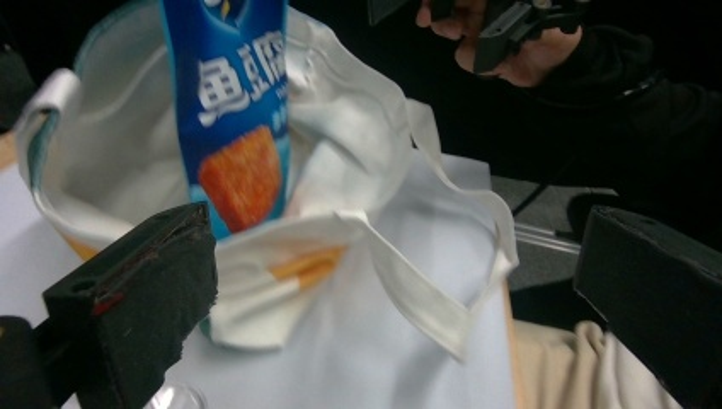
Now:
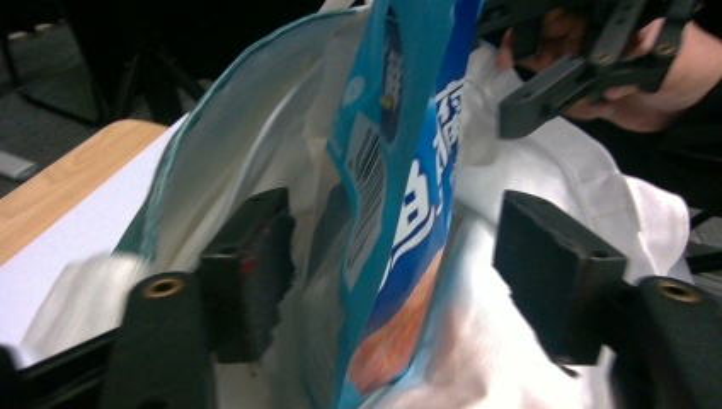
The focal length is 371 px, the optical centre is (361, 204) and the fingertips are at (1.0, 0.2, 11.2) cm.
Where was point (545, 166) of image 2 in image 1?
[372, 104]
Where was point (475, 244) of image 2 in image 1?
[319, 155]
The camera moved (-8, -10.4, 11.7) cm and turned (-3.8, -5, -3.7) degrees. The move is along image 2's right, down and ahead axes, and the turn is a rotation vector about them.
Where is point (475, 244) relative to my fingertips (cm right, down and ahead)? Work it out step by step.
Same point in image 1: (319, 155)
Lens distortion: small
Without the rotation = (319, 155) rotated by (3.8, 5, 3.7) degrees = (355, 128)
Disparity in x = 355 - 475 = -120 px
Pixels from centre = 355 - 361 = -6 px
Depth = (focal length · move right - pixels from centre · move ahead) / disparity = (371 · (-8) - (-6) · 11.7) / (-120) = (-2968 - (-70.2)) / (-120) = -2897.8 / (-120) = 24.1 cm
Right of the camera = (x - centre x) · depth / focal length = (475 - 361) · 24.1 / 371 = 7.4 cm
Down from the camera = (y - centre y) · depth / focal length = (244 - 204) · 24.1 / 371 = 2.6 cm
From the fingertips = (right, down, depth) - fingertips = (7.4, 2.6, 24.1) - (1.0, 0.2, 11.2) = (6.4, 2.4, 12.9) cm
Is that point where the fingertips would close? no
